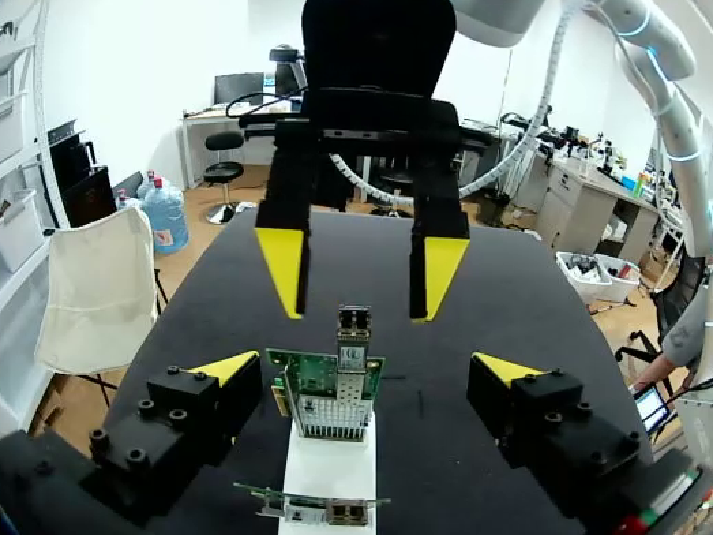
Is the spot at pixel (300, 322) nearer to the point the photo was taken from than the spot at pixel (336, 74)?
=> no
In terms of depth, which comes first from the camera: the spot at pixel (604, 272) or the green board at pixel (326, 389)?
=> The spot at pixel (604, 272) and the green board at pixel (326, 389) differ in depth, and the closer of them is the green board at pixel (326, 389).
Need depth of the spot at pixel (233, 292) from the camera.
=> The camera's distance to the spot at pixel (233, 292) comes out to 38.4 cm.
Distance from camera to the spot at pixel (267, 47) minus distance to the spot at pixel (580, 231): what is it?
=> Compared with the spot at pixel (580, 231), the spot at pixel (267, 47) is farther from the lens by 72.9 cm.
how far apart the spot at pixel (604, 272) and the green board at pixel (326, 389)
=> As the crow flies, the spot at pixel (604, 272) to the green board at pixel (326, 389) is 214.4 cm.
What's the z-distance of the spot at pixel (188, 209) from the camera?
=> The spot at pixel (188, 209) is at a depth of 217.2 cm.
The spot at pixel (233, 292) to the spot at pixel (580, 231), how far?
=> Measured in 3D, the distance from the spot at pixel (233, 292) to the spot at pixel (580, 231) is 201.3 cm.
